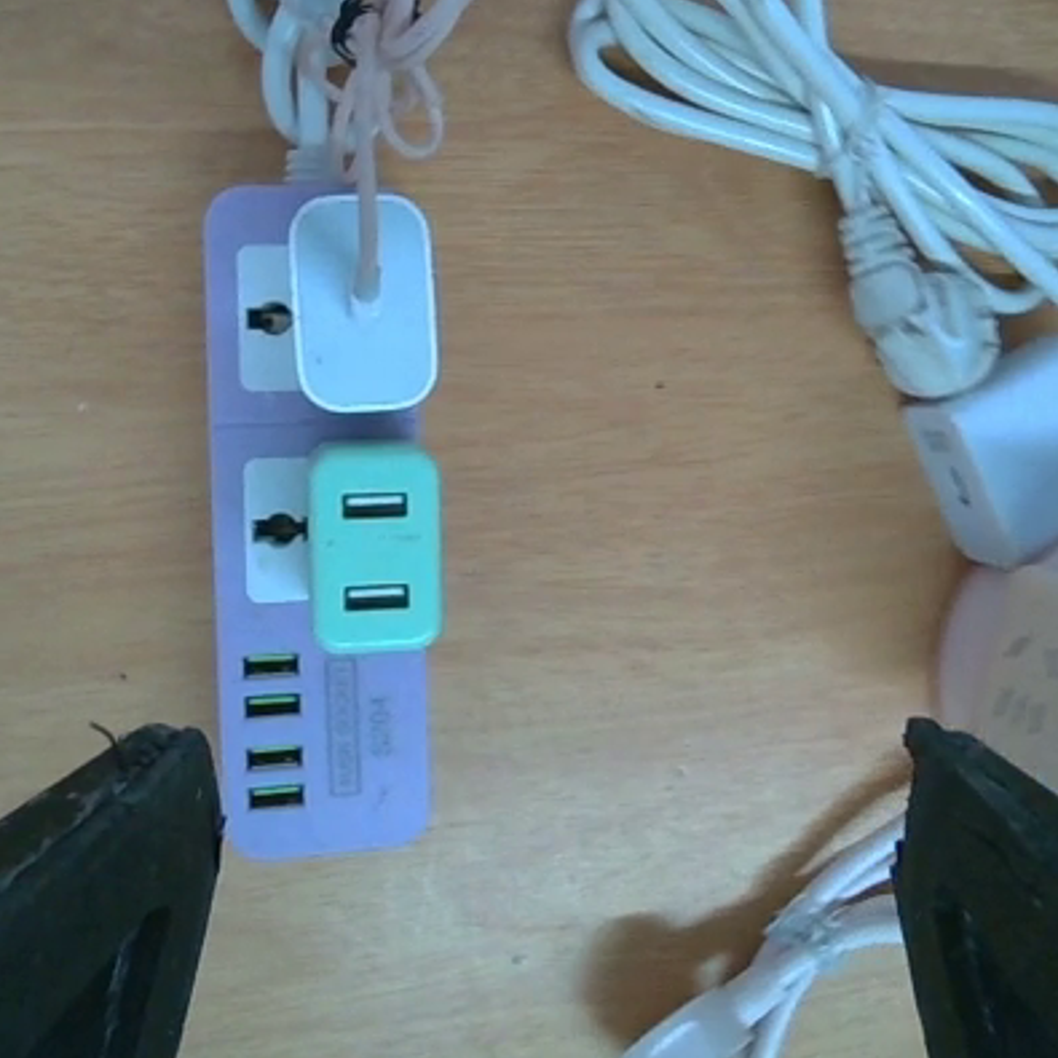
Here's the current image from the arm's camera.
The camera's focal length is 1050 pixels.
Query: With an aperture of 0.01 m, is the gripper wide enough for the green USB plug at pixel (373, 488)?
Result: No
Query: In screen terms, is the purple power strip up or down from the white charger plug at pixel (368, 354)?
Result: down
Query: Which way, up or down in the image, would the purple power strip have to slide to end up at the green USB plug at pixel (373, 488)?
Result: up
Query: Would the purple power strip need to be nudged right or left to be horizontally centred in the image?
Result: right
